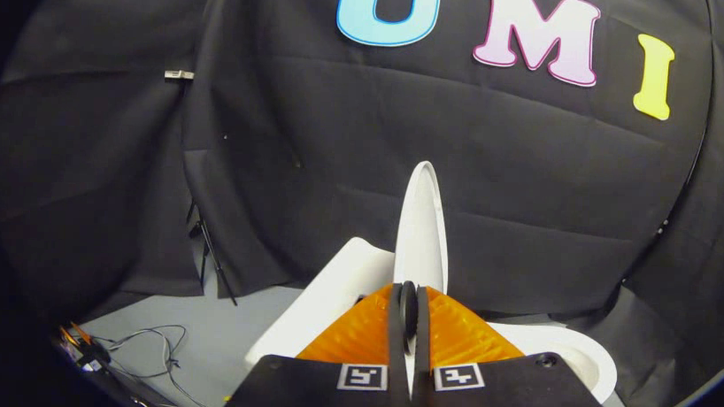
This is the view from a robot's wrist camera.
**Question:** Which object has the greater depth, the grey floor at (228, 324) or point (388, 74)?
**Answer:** the grey floor at (228, 324)

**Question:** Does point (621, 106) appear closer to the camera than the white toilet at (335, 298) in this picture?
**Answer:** nope

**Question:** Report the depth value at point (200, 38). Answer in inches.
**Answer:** approximately 28.8 inches

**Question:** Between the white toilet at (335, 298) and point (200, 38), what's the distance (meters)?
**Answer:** approximately 1.041 meters

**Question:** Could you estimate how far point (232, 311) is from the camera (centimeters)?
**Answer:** approximately 125.7 centimeters

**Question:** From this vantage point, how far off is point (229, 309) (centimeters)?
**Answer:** approximately 126.0 centimeters

